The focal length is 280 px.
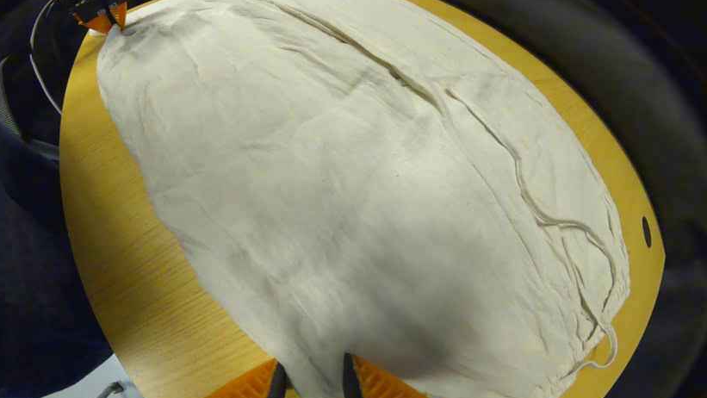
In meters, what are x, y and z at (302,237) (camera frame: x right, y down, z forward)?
(-0.030, 0.026, 0.162)

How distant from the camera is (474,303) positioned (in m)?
0.163

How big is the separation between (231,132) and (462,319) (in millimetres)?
214

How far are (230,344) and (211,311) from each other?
2.6 cm

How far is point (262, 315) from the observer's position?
5.51 inches

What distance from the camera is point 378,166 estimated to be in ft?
0.613

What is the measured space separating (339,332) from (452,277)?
3.26 inches

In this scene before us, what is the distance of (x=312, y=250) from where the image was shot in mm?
159

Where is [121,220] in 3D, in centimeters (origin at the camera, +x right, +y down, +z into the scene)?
(-16.5, 1.0, 14.8)

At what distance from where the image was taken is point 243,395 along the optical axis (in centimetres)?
8.0

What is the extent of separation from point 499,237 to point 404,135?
0.362 ft

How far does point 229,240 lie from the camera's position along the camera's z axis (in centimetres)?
15.3

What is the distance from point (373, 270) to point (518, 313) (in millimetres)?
127

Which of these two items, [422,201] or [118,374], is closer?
[422,201]

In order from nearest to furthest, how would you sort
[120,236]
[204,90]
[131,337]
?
[131,337], [120,236], [204,90]

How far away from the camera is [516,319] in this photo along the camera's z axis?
0.165 m

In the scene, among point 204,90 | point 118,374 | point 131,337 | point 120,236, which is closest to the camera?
point 131,337

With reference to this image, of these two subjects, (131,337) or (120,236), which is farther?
(120,236)

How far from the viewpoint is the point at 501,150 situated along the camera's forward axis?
0.708 ft

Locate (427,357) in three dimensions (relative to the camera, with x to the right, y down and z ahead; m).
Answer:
(0.052, 0.109, 0.145)

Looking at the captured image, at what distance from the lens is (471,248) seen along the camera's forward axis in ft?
0.589

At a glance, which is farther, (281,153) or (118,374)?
(118,374)

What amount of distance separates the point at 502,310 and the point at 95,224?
0.317 m
